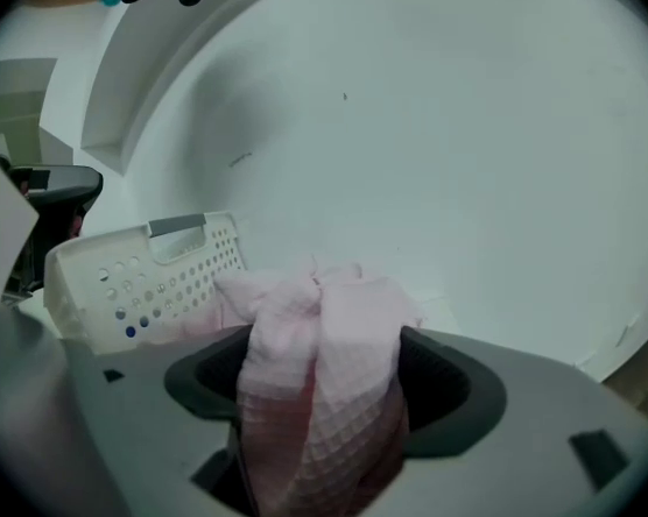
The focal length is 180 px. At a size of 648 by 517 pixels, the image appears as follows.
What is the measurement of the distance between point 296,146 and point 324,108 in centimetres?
5.8

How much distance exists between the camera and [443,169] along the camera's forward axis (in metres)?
0.156

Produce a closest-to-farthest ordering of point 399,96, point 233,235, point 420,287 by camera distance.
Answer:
point 399,96, point 420,287, point 233,235

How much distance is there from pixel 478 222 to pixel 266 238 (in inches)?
11.24

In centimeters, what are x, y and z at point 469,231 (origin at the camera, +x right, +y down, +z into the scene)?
(17.0, -2.9, 17.0)

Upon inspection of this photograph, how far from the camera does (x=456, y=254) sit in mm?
184

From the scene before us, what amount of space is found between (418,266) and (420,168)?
0.116 metres

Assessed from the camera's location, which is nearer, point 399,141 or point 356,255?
point 399,141

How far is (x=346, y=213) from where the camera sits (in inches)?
8.27

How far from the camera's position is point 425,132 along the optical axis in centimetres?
14.7

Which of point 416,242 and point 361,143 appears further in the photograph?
point 416,242

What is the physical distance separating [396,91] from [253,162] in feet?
0.681

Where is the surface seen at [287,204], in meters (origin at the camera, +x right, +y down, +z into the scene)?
(-0.050, -0.073, 0.230)

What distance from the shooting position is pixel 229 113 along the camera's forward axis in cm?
20.4

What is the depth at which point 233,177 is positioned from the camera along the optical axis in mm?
241

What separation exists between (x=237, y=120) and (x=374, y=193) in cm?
23.3

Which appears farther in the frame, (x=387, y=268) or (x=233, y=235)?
(x=233, y=235)

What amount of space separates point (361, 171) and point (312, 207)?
76 millimetres

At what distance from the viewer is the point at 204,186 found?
267mm

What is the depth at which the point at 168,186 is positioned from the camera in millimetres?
304

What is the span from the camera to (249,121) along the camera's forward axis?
200mm

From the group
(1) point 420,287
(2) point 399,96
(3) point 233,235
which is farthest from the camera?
(3) point 233,235

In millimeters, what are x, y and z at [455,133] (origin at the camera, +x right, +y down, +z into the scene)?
(143, -134, 136)
